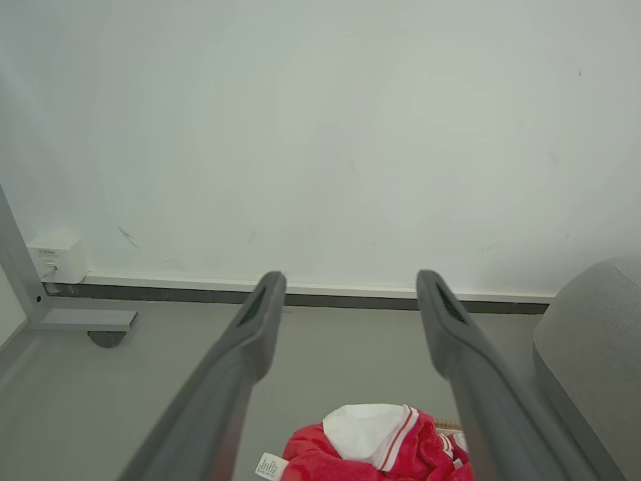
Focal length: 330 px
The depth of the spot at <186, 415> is 2.4 inches.
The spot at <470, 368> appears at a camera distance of 2.7 inches.
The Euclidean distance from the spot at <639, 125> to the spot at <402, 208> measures 20.9 inches.
